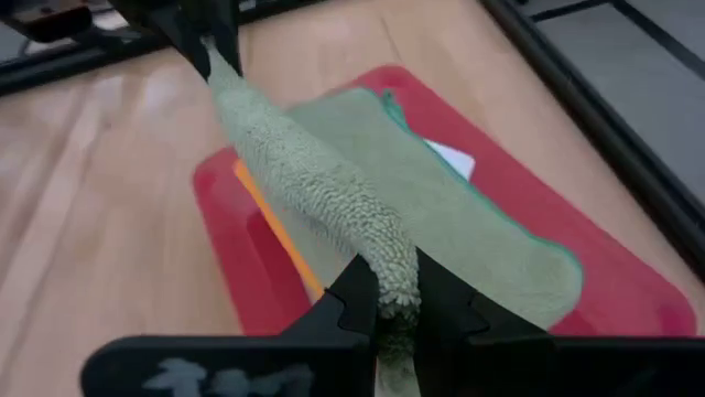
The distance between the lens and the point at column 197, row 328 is 26 cm.
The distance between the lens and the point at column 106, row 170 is 39 cm.
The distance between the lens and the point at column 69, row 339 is 28 cm.
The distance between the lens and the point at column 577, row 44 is 157 cm.
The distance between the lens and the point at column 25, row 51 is 55 cm.
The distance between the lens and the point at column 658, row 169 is 25 cm.
